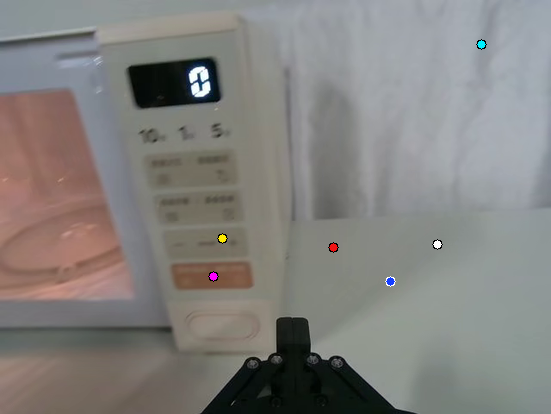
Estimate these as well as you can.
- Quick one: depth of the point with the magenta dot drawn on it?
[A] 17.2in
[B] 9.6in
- [B]
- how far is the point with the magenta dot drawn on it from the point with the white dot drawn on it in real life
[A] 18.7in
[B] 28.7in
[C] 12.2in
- [C]
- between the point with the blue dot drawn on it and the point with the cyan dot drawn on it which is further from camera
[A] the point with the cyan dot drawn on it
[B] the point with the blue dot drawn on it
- [A]
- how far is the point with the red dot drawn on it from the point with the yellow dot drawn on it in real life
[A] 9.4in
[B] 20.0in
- [A]
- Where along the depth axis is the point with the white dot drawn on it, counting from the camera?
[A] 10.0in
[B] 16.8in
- [B]
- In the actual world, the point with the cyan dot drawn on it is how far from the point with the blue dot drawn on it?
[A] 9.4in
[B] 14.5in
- [B]
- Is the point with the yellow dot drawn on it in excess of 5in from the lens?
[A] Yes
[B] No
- [A]
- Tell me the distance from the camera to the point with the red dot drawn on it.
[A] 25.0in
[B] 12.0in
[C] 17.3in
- [C]
